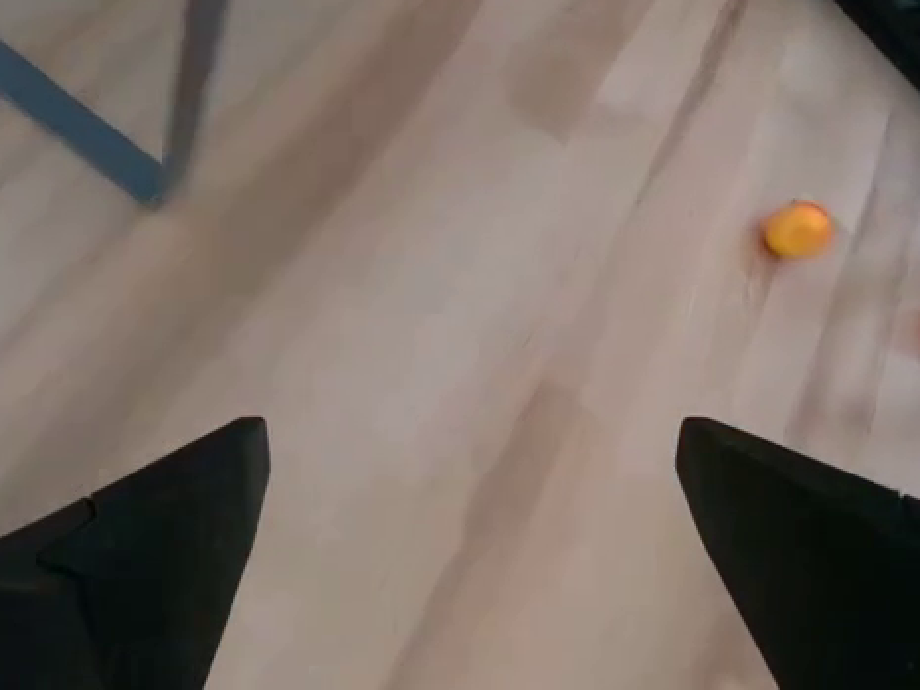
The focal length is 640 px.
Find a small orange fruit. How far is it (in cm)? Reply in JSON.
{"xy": [800, 224], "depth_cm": 32.8}
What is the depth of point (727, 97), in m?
0.366
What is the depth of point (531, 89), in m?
0.306
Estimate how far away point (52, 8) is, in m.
0.222
